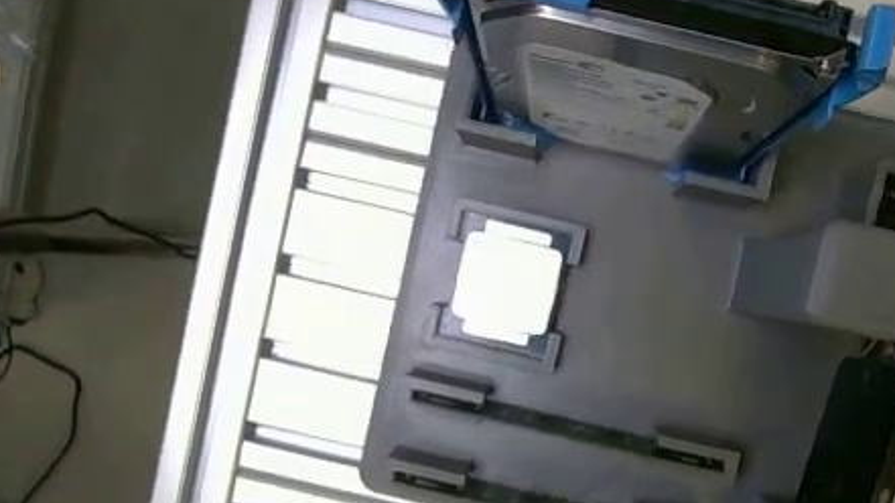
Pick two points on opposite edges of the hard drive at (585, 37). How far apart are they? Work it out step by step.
True span ≈ 11.2 cm
Edge pixels: (442, 1), (841, 104)
Span in pixels = √((841 - 442)² + (104 - 1)²) = 412 px
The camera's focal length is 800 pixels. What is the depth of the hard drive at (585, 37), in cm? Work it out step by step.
Distance = focal length · true span / span in pixels = 800 · 11.2 / 412 = 21.7 cm
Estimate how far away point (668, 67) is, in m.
0.220
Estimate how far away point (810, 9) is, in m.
0.198
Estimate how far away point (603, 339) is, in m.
0.354
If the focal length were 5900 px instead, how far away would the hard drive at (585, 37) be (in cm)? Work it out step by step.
Distance = focal length · true span / span in pixels = 5900 · 11.2 / 412 = 160.4 cm
